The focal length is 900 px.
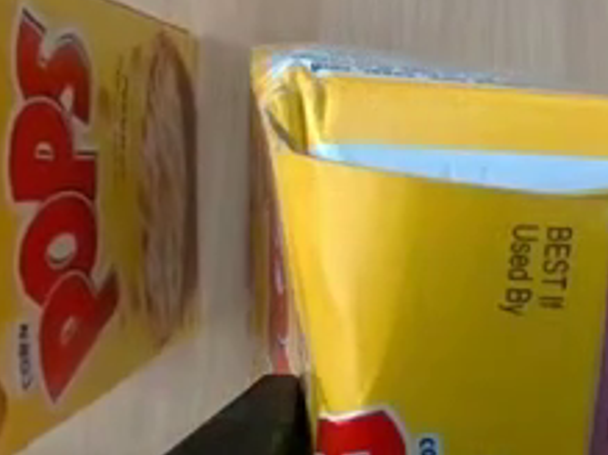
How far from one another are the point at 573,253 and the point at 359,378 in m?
0.021

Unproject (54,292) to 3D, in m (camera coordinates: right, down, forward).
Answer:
(-0.038, 0.010, 0.140)

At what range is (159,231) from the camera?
18.8 centimetres

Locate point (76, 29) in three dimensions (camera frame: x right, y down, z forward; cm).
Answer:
(-3.6, -3.1, 14.5)

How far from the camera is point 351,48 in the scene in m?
0.206

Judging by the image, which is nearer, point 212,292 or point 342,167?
point 342,167

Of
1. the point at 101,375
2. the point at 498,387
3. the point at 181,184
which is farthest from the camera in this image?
the point at 181,184

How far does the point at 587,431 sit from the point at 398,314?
19 mm

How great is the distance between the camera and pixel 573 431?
74 millimetres

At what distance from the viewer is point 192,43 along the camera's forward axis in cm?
21.3

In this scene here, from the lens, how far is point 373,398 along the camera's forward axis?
0.076m

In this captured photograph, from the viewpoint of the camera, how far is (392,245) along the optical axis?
0.073 metres

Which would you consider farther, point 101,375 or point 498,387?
point 101,375

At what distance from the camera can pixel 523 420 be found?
0.074m

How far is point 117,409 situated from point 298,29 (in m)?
0.103

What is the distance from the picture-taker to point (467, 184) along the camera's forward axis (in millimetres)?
72

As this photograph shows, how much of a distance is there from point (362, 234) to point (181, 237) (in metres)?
0.134

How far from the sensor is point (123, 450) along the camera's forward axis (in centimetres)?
22.5

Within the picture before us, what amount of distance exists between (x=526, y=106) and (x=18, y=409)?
0.288 feet

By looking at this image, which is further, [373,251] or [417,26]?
[417,26]

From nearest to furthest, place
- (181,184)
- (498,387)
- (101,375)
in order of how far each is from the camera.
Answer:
(498,387), (101,375), (181,184)

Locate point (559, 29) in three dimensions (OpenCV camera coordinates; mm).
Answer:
(57, -44, 198)
